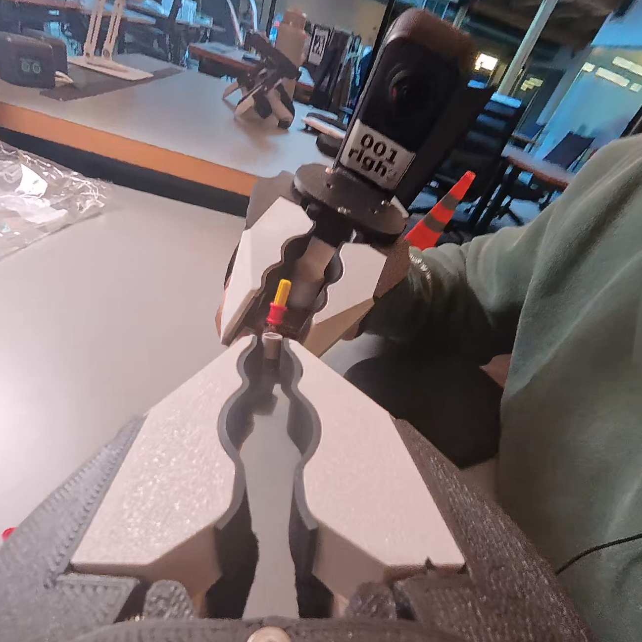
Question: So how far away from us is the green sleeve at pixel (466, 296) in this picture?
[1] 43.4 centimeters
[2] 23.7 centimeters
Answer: 1

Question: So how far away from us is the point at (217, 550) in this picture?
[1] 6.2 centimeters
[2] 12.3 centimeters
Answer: 1

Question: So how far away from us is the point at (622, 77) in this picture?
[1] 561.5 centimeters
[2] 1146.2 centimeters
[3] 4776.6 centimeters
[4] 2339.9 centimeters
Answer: 1

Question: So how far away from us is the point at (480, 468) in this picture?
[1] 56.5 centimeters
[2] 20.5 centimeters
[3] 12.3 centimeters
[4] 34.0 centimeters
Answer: 4

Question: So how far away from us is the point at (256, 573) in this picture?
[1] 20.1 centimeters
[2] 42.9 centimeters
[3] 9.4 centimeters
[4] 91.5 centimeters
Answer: 1

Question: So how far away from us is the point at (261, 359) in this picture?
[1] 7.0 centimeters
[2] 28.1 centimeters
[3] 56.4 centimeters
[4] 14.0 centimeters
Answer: 4

